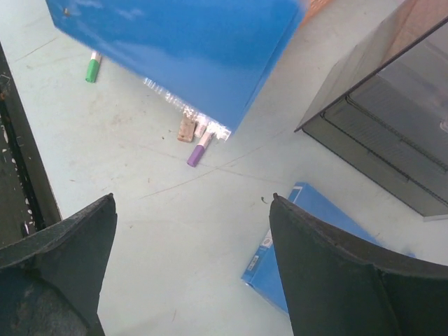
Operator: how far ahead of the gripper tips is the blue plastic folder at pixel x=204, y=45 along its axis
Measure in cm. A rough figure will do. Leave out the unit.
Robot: 16
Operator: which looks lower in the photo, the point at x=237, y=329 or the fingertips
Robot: the point at x=237, y=329
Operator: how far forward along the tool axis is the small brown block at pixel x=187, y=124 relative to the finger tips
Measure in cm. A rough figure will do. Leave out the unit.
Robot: 23
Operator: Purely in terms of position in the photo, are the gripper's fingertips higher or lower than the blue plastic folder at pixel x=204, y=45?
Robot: lower
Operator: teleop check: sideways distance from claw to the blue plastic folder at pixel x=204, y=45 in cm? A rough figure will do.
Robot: 1 to the right
